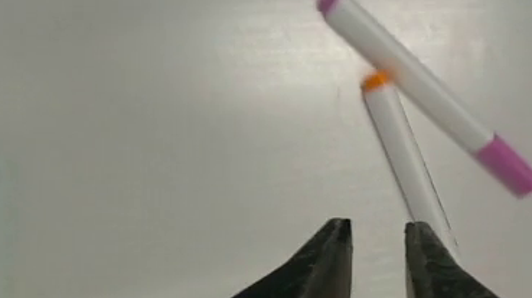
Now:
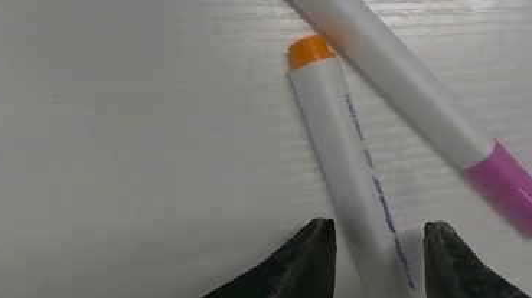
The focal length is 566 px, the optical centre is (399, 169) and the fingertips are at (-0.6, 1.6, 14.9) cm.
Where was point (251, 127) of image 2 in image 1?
[342, 131]
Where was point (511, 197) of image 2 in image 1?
[505, 168]
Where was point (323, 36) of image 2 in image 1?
[384, 72]
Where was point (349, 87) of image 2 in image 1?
[402, 102]
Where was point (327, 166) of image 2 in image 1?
[392, 153]
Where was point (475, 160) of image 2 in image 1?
[481, 145]
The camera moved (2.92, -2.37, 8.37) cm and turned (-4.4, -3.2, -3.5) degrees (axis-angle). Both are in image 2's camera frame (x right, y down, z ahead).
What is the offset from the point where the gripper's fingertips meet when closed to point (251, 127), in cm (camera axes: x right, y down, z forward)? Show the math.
In image 1: (342, 131)
Lens distortion: small
With the camera's turn undone = (342, 131) rotated by (4.4, 3.2, 3.5) degrees = (377, 85)
Disparity in x = 377 - 251 = 126 px
Pixels from centre = 377 - 399 = -22 px
Depth = (focal length · move right - pixels from centre · move ahead) / disparity = (566 · 2.92 - (-22) · 8.37) / 126 = (1652.72 - (-184.14)) / 126 = 1836.86 / 126 = 14.6 cm
Right of the camera = (x - centre x) · depth / focal length = (251 - 399) · 14.6 / 566 = -3.8 cm
Down from the camera = (y - centre y) · depth / focal length = (127 - 169) · 14.6 / 566 = -1.1 cm
From the fingertips = (right, down, depth) - fingertips = (-3.8, -1.1, 14.6) - (-0.6, 1.6, 14.9) = (-3.2, -2.7, -0.3) cm
Between the fingers? no
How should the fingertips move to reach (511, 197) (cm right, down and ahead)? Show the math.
In image 1: (505, 168)
Lens distortion: small
With the camera's turn undone = (505, 168) rotated by (4.4, 3.2, 3.5) degrees = (540, 132)
Disparity in y = 132 - 197 = -65 px
Pixels from centre = 132 - 169 = -37 px
Depth = (focal length · move down - pixels from centre · move ahead) / disparity = (566 · (-2.37) - (-37) · 8.37) / (-65) = (-1341.42 - (-309.69)) / (-65) = -1031.73 / (-65) = 15.9 cm
Right of the camera = (x - centre x) · depth / focal length = (511 - 399) · 15.9 / 566 = 3.1 cm
Down from the camera = (y - centre y) · depth / focal length = (197 - 169) · 15.9 / 566 = 0.8 cm
From the fingertips = (right, down, depth) - fingertips = (3.1, 0.8, 15.9) - (-0.6, 1.6, 14.9) = (3.7, -0.8, 1.0) cm
Between the fingers? maybe
